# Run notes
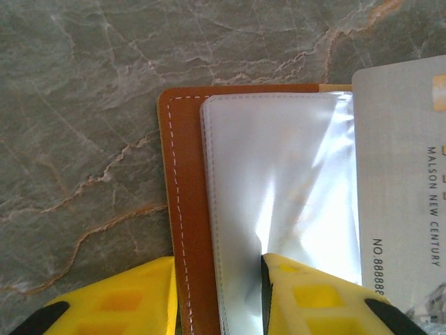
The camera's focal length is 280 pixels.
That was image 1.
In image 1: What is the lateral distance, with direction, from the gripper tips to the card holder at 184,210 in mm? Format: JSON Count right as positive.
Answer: {"right_mm": -13}
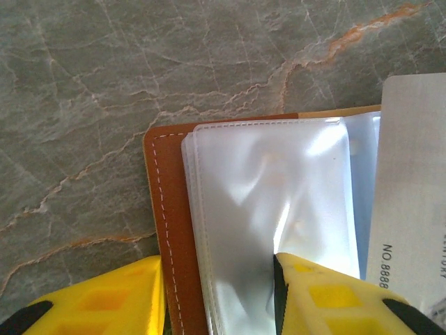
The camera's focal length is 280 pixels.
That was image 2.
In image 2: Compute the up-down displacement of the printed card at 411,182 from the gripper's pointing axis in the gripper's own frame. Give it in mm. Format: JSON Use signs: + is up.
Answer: {"up_mm": 29}
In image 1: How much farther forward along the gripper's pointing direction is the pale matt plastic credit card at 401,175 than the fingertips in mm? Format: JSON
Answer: {"estimate_mm": 14}
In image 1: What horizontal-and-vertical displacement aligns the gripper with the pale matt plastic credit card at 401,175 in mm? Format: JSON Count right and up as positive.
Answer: {"right_mm": 60, "up_mm": 30}
